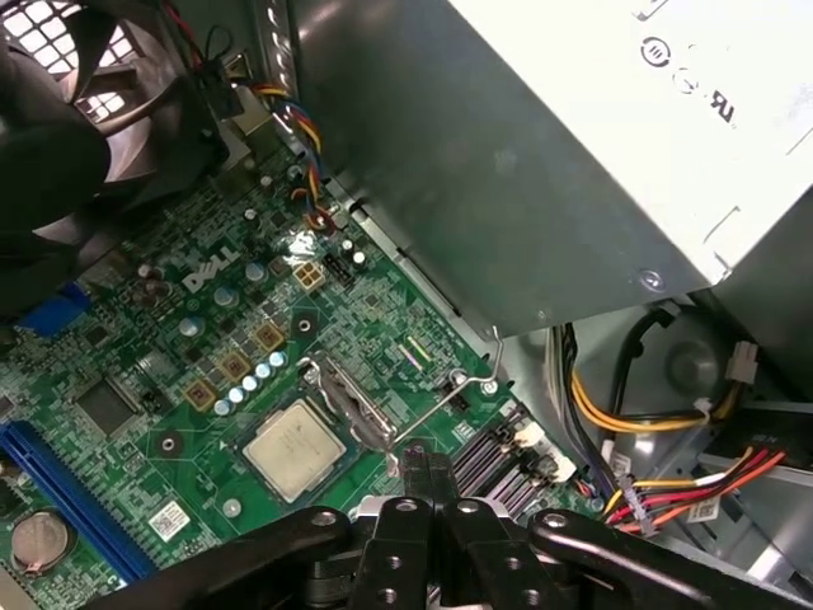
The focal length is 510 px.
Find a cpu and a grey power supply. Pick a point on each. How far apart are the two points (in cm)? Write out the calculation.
Cpu: pixel (295, 447), depth: about 21.2 cm
Grey power supply: pixel (534, 167), depth: about 11.4 cm
Offset across the image: about 11.7 cm
Depth offset = 21.2 - 11.4 = 9.8 cm
Total distance = sqrt(offset across the image^2 + depth offset^2) = sqrt(11.7^2 + 9.8^2) = 15.3 cm
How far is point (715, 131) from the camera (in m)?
0.100
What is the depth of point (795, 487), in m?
0.194
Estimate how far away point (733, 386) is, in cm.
24.7
